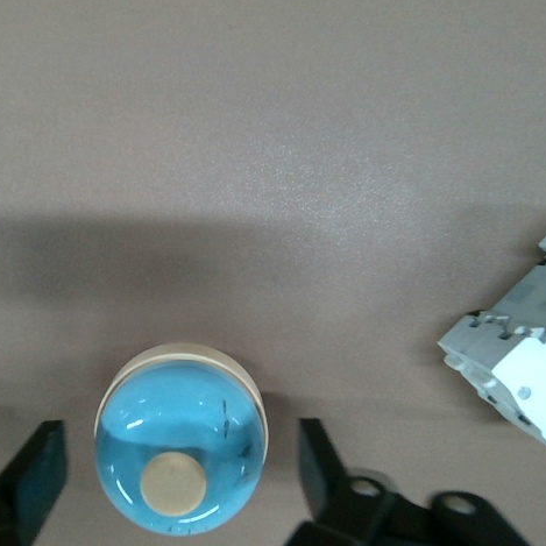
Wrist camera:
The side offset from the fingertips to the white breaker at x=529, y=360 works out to 0.106 meters right.
